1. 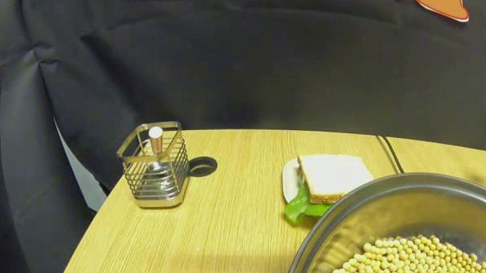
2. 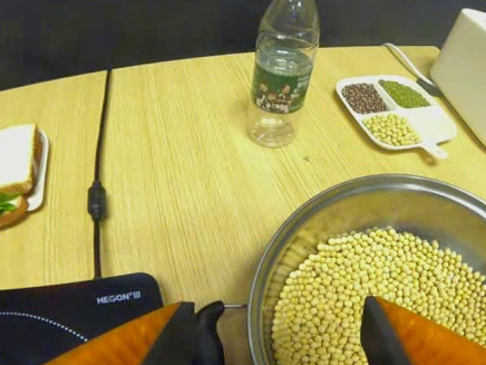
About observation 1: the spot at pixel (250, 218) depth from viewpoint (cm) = 35.4
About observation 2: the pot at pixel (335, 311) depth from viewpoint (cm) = 27.3
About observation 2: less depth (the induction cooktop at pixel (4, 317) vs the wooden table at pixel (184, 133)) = induction cooktop
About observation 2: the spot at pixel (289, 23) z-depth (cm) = 28.3
